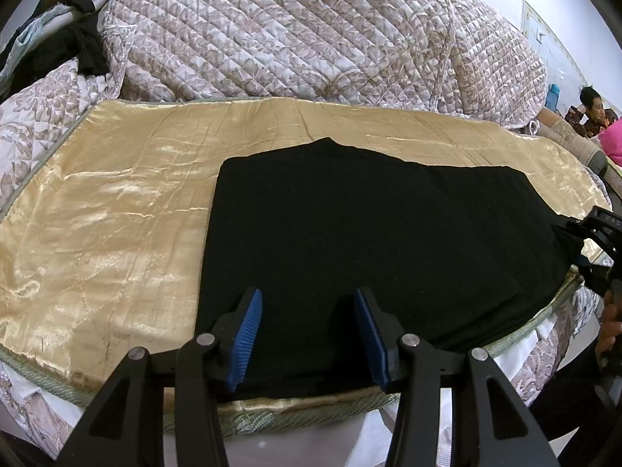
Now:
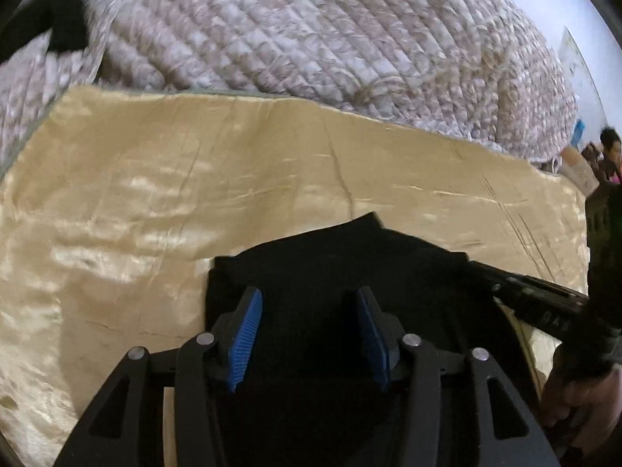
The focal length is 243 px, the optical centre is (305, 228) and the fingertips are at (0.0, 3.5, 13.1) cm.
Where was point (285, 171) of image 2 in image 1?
[269, 133]
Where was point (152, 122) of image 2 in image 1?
[171, 118]
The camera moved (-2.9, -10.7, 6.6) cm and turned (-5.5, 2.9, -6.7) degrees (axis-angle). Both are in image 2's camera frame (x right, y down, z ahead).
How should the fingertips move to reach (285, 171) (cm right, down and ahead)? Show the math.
Same point in image 1: (269, 133)
Lens distortion: too large to triangulate
Estimated depth ≈ 22.1 cm
Right of the camera = (x - centre x) · depth / focal length = (285 - 305) · 22.1 / 243 = -1.8 cm
Down from the camera = (y - centre y) · depth / focal length = (171 - 228) · 22.1 / 243 = -5.2 cm
Offset = (right, down, depth) - fingertips = (-1.8, -5.2, 22.1) - (0.0, 3.5, 13.1) = (-1.8, -8.7, 9.0) cm
Between the fingers? no
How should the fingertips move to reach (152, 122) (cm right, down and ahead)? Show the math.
Same point in image 1: (171, 118)
Lens distortion: too large to triangulate
Estimated depth ≈ 22.9 cm
Right of the camera ≈ -18.5 cm
Down from the camera ≈ -12.7 cm
Offset = (right, down, depth) - fingertips = (-18.5, -12.7, 22.9) - (0.0, 3.5, 13.1) = (-18.5, -16.2, 9.8) cm
Between the fingers? no
